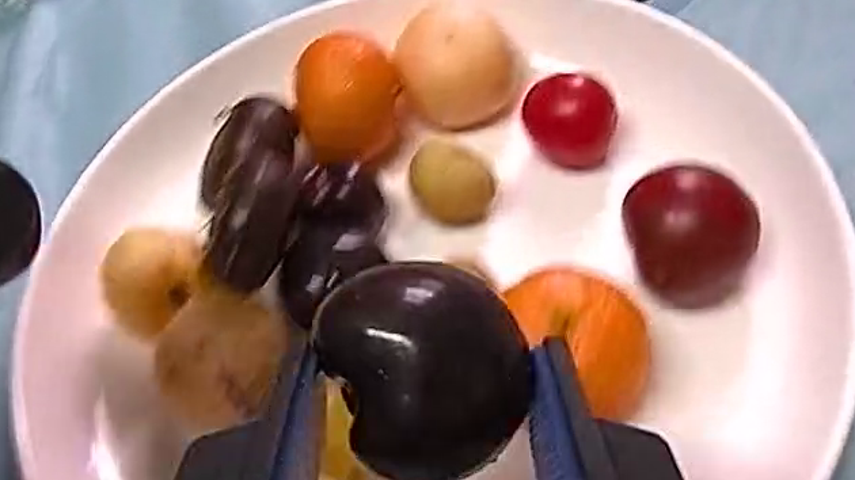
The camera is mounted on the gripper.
Is the red tomato @ [566, 115] slimmer than 2 centimetres?
A. Yes
B. No
B. No
Is it left or right that the red tomato @ [566, 115] needs to move in order to be horizontally centred in the image?
A. left
B. right
A. left
